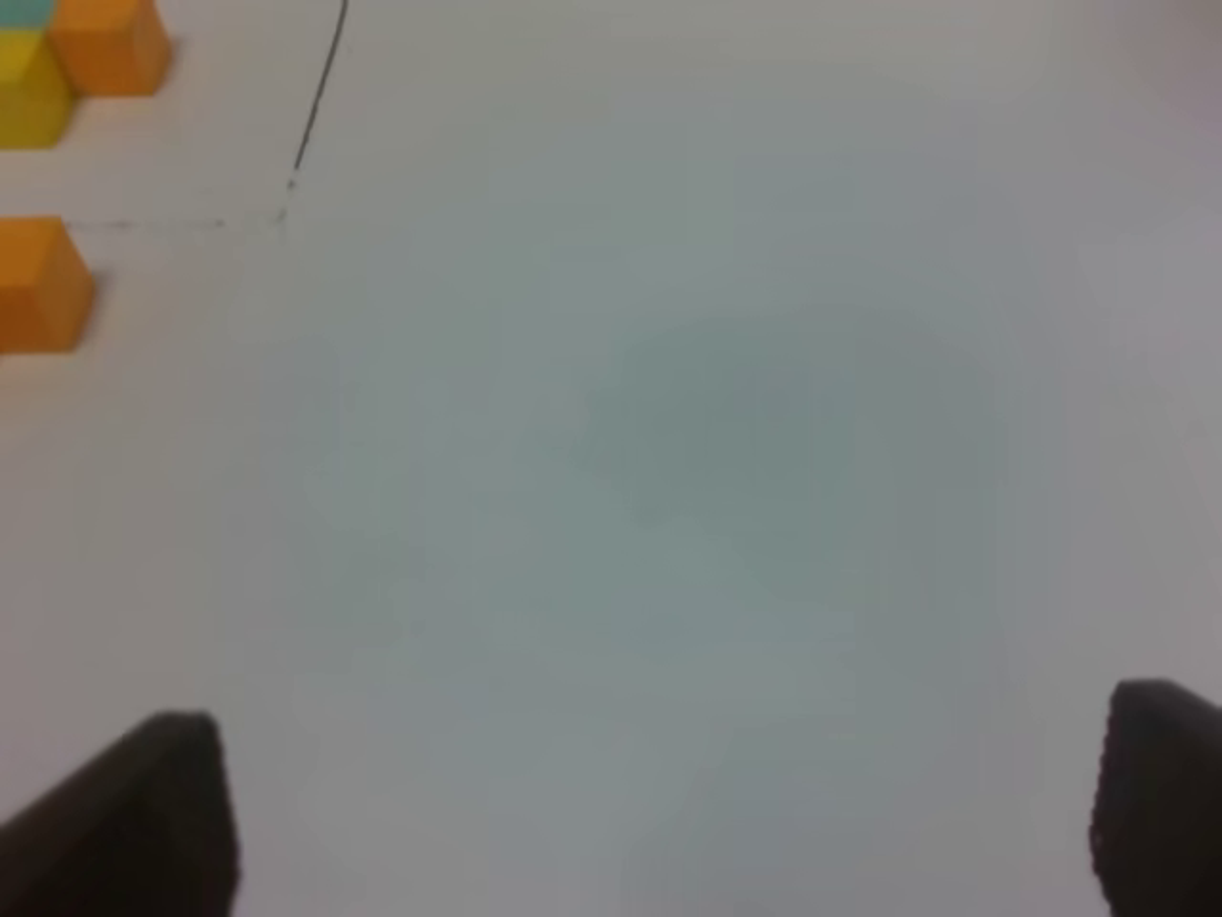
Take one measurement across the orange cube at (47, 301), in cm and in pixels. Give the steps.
True size ~ 4.6 cm
Endpoints: (47, 216), (47, 352)
Size in the image = 352 - 216 = 136 px
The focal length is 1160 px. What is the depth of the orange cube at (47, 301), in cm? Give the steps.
Depth = focal length * true size / size in the image = 1160 * 4.6 / 136 = 39.2 cm
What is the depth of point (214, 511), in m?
0.358
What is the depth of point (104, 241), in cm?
42.7
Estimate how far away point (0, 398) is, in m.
0.383
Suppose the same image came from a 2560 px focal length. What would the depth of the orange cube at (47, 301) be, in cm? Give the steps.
Depth = focal length * true size / size in the image = 2560 * 4.6 / 136 = 86.6 cm
